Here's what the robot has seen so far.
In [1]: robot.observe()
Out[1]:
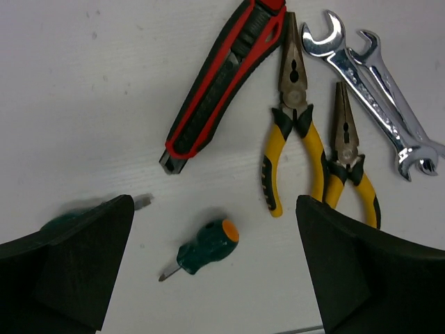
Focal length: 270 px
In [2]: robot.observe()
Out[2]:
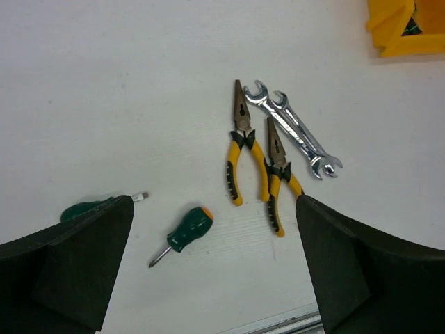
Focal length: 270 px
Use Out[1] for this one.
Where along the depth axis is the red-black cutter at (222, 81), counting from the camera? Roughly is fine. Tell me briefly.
Approximately 20cm.
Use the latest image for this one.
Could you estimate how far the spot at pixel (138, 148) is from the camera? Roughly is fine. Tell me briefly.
33cm or so.
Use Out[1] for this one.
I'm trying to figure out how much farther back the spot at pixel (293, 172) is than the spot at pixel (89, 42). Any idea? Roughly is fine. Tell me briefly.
4cm.
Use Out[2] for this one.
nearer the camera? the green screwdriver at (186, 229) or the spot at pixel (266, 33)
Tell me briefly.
It's the green screwdriver at (186, 229).
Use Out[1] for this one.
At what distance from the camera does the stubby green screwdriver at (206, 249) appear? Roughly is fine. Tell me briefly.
Roughly 23cm from the viewpoint.
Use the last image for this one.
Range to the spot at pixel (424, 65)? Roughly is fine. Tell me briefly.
It's roughly 44cm from the lens.
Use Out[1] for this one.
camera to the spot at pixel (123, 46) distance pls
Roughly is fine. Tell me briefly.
About 20cm.
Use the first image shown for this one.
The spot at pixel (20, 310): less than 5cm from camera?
No.
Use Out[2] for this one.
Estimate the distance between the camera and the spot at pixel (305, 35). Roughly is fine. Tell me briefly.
39cm or so.
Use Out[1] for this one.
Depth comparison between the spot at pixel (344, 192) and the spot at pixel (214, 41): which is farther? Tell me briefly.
Probably the spot at pixel (344, 192).
